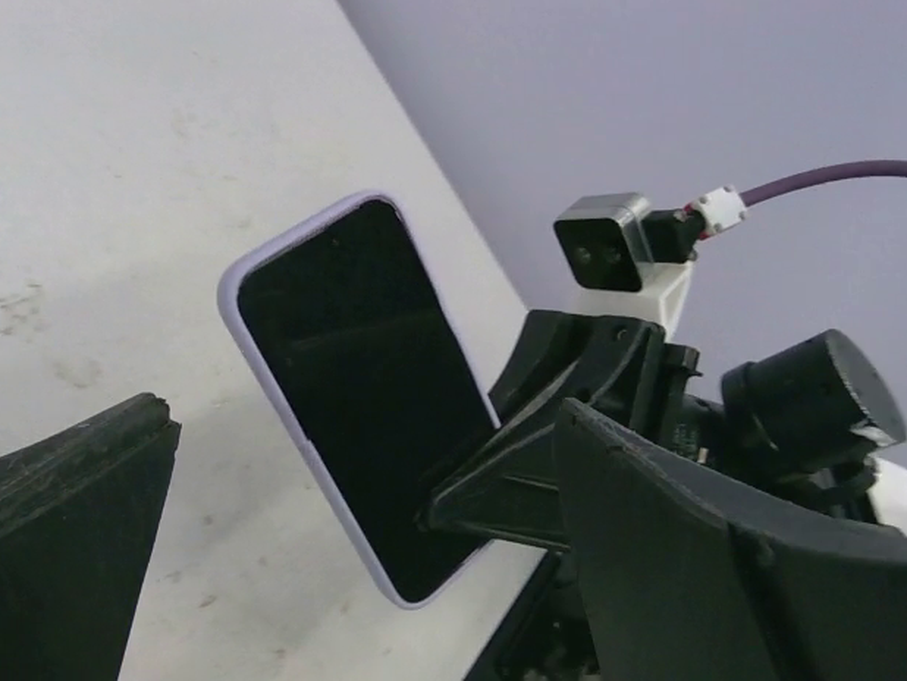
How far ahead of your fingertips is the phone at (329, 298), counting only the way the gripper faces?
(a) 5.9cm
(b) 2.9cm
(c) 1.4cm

(a)

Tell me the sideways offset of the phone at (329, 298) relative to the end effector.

Left: 1.2cm.

